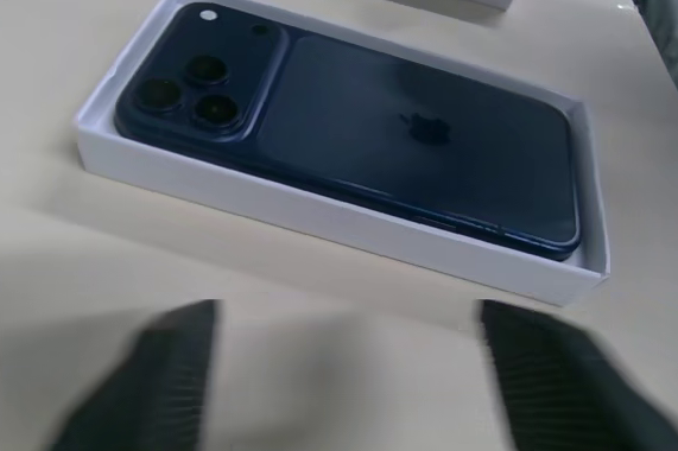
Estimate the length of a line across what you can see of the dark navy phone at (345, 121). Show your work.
Physical size ~ 14.8 cm
Endpoints: (144, 63), (575, 189)
Size in pixels = sqrt((575 - 144)**2 + (189 - 63)**2) = 449 px
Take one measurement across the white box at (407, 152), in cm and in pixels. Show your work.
Physical size ~ 16.5 cm
Endpoints: (110, 68), (603, 208)
Size in pixels = sqrt((603 - 110)**2 + (208 - 68)**2) = 512 px
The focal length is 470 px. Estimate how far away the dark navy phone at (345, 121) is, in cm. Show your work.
Depth = focal length * physical size / size in pixels = 470 * 14.8 / 449 = 15.5 cm
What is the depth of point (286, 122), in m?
0.15
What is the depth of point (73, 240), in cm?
13.0
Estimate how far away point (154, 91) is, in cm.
14.2
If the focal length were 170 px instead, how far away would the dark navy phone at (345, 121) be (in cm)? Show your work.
Depth = focal length * physical size / size in pixels = 170 * 14.8 / 449 = 5.6 cm
